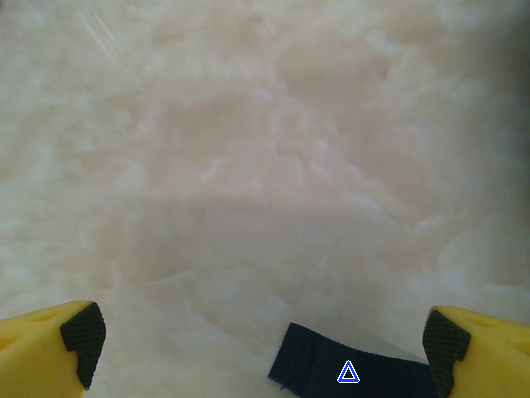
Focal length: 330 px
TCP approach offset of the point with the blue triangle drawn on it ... 0.022 m
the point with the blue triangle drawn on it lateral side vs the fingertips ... right
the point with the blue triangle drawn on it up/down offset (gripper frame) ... down by 0.052 m
